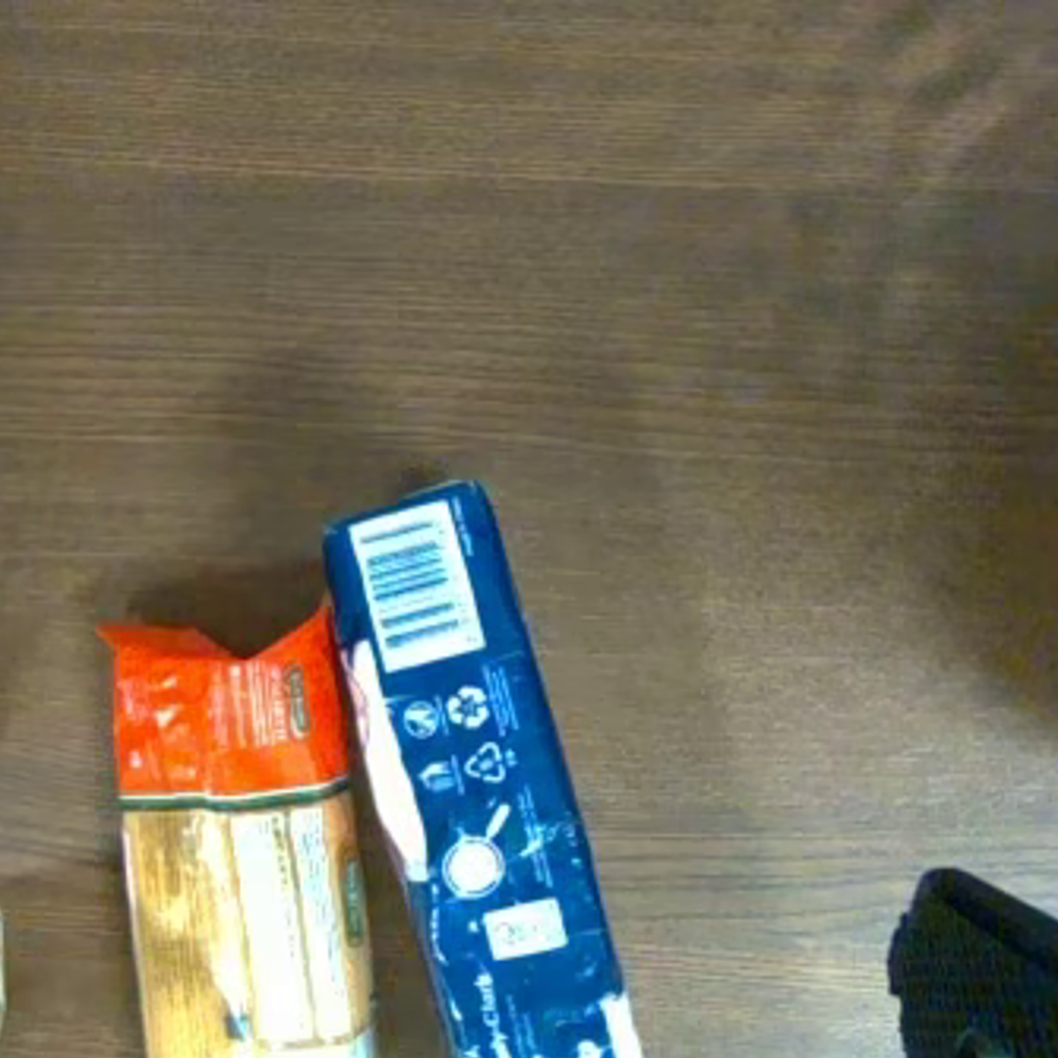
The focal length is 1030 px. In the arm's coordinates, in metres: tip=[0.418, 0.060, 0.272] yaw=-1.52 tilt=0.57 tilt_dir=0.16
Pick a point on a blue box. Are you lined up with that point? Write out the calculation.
Blue box: pixel (465, 762)
Where the gripper would land: (447, 761)
Error right in the picture: about 0.006 m
Error up in the picture: about 0.000 m
Picture right, in the arm's axes = (cos(yaw), sin(yaw)) = (cos(-1.52), sin(-1.52)) = (0.051, -0.999)
Picture up, in the arm's axes = (-sin(yaw), cos(yaw)) = (0.999, 0.051)
Move = error right * picture right + error up * picture up = 0.006 * (0.051, -0.999) + 0.000 * (0.999, 0.051) = (0.000, -0.006) m
Target = tip + move = (0.418, 0.060) + (0.000, -0.006) = (0.418, 0.054) m
Distance to move = sqrt(0.000^2 + (-0.006)^2) = 0.006 m
Lined up (within 0.02 m)? 0.006 < 0.02, so yes
